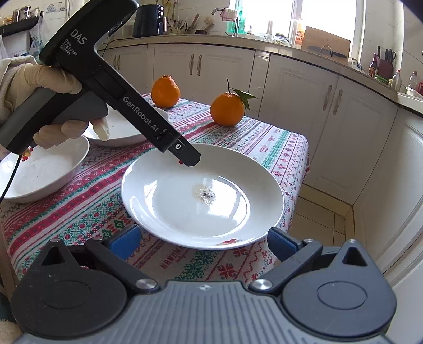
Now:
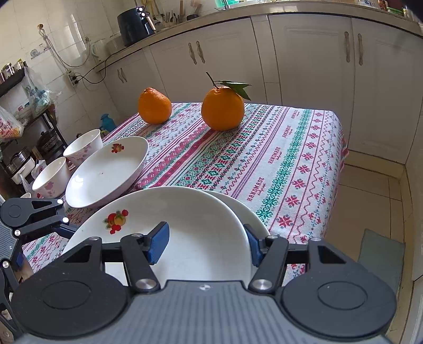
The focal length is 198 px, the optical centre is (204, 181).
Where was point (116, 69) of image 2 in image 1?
[114, 55]
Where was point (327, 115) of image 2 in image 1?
[300, 137]
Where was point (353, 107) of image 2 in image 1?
[316, 147]
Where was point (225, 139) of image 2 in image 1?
[225, 131]
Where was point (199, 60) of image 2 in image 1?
[195, 71]
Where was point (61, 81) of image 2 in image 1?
hidden
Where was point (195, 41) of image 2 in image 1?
[199, 54]
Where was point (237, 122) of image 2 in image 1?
[236, 123]
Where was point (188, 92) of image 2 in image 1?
hidden
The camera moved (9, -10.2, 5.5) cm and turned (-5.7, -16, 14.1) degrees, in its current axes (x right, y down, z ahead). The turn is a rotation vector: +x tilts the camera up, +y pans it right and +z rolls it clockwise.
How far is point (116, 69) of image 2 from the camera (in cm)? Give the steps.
Match in image 1: (114, 55)
Lens distortion: too large to triangulate
Depth ~ 141.2 cm
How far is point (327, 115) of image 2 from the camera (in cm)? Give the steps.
Match in image 1: (300, 137)
Lens distortion: too large to triangulate
Depth ~ 31.7 cm
